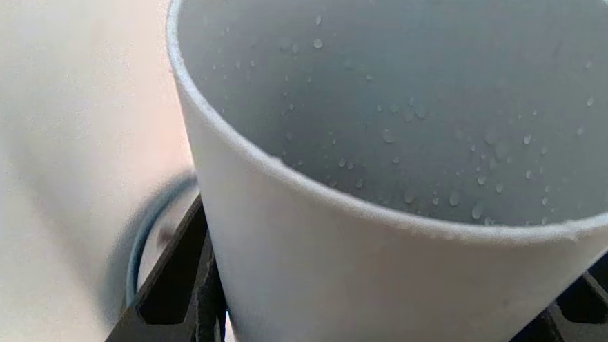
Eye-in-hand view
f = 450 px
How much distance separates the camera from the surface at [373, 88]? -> 11.5 centimetres
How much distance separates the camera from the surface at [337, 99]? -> 11.5 centimetres
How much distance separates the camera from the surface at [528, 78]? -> 9.2 centimetres
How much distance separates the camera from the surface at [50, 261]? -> 13.7 centimetres
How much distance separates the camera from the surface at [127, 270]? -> 18.0 centimetres
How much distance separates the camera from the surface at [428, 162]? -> 11.3 centimetres
